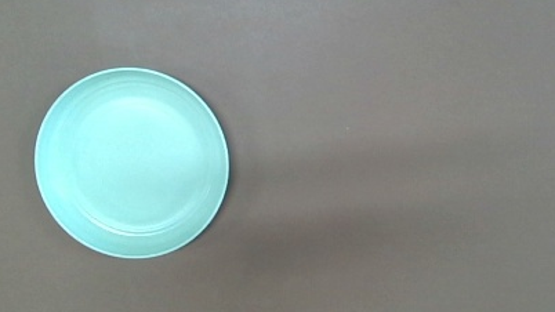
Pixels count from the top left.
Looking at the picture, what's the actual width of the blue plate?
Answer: The real-world width of the blue plate is close to 19.8 centimetres.
